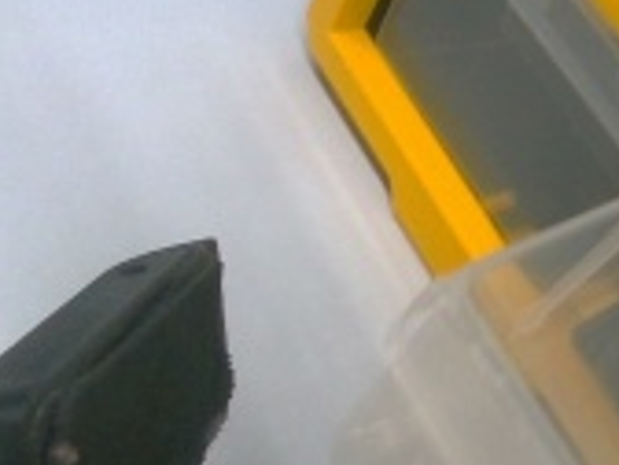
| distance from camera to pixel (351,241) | 26.7 cm. |
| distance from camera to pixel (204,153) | 26.9 cm. |
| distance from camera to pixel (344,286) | 25.6 cm. |
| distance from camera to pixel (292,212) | 26.7 cm. |
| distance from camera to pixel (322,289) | 25.3 cm. |
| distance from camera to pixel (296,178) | 27.5 cm. |
